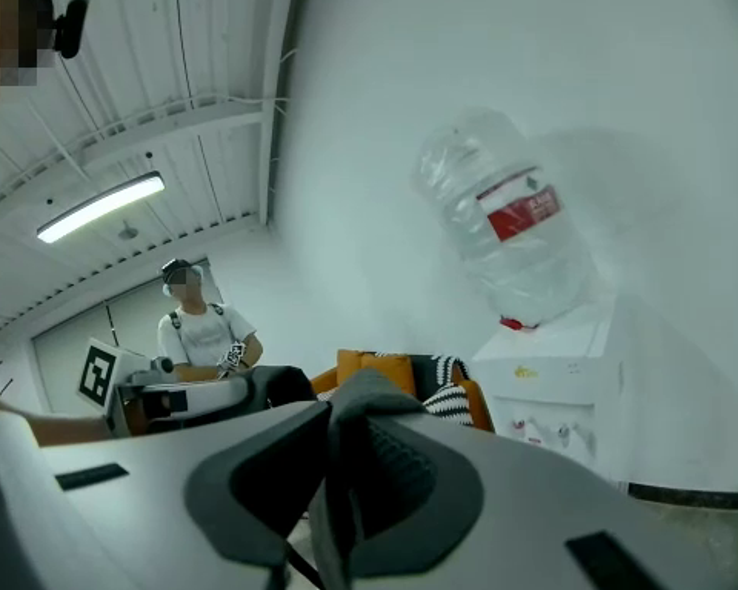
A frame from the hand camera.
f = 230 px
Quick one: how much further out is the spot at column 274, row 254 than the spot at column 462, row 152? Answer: roughly 2.58 meters
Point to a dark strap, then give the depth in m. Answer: column 345, row 418, 0.10 meters
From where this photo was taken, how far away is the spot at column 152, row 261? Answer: roughly 2.38 meters
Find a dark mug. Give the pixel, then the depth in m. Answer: I can't find the dark mug in this picture.
